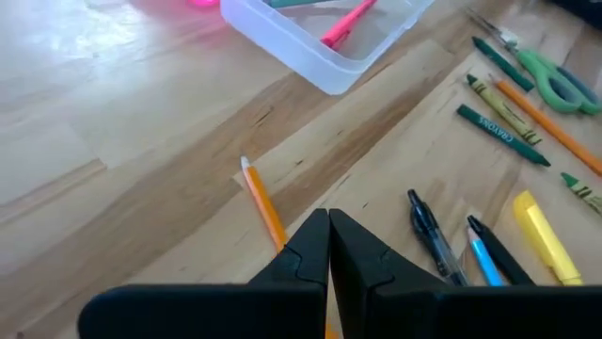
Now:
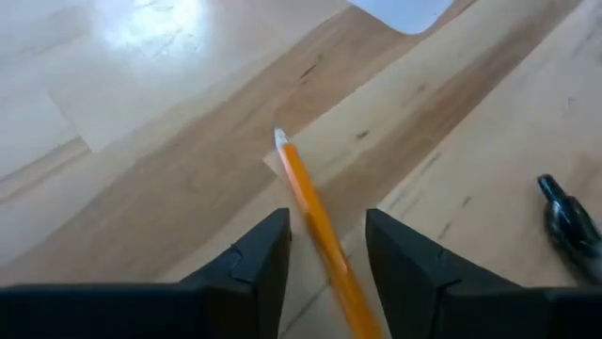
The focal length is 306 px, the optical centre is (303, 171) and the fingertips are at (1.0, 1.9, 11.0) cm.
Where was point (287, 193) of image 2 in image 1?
[249, 199]
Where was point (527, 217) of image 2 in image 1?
[400, 214]
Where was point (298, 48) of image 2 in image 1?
[256, 100]
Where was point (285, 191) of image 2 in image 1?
[248, 198]
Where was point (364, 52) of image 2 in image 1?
[302, 105]
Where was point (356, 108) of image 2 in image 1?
[295, 144]
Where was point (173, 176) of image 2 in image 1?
[170, 187]
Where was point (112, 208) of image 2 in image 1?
[126, 209]
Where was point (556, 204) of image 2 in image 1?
[416, 207]
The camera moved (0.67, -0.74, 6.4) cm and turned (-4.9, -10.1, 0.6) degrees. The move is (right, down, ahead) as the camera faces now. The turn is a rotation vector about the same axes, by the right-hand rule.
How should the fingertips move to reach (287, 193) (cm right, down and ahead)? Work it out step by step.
Same point in image 1: (249, 199)
Lens distortion: small
With the camera's turn undone = (249, 199) rotated by (4.9, 10.1, -0.6) degrees = (304, 173)
Disparity in y = 173 - 193 = -20 px
Pixels from centre = 173 - 171 = 2 px
Depth = (focal length * move down - pixels from centre * move ahead) / disparity = (306 * (-0.74) - 2 * 6.4) / (-20) = (-226.44 - 12.8) / (-20) = -239.24 / (-20) = 12.0 cm
Right of the camera = (x - centre x) * depth / focal length = (287 - 303) * 12.0 / 306 = -0.6 cm
Down from the camera = (y - centre y) * depth / focal length = (193 - 171) * 12.0 / 306 = 0.9 cm
Offset = (right, down, depth) - fingertips = (-0.6, 0.9, 12.0) - (1.0, 1.9, 11.0) = (-1.6, -1.0, 1.0) cm
Between the fingers? maybe
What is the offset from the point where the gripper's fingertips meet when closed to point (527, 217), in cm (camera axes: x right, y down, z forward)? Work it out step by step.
Same point in image 1: (400, 214)
Lens distortion: small
With the camera's turn undone = (400, 214) rotated by (4.9, 10.1, -0.6) degrees = (463, 188)
Disparity in x = 463 - 527 = -64 px
Pixels from centre = 463 - 303 = 160 px
Depth = (focal length * move right - pixels from centre * move ahead) / disparity = (306 * 0.67 - 160 * 6.4) / (-64) = (205.02 - 1024) / (-64) = -818.98 / (-64) = 12.8 cm
Right of the camera = (x - centre x) * depth / focal length = (527 - 303) * 12.8 / 306 = 9.4 cm
Down from the camera = (y - centre y) * depth / focal length = (217 - 171) * 12.8 / 306 = 1.9 cm
Offset = (right, down, depth) - fingertips = (9.4, 1.9, 12.8) - (1.0, 1.9, 11.0) = (8.4, 0.0, 1.8) cm
Between the fingers? no
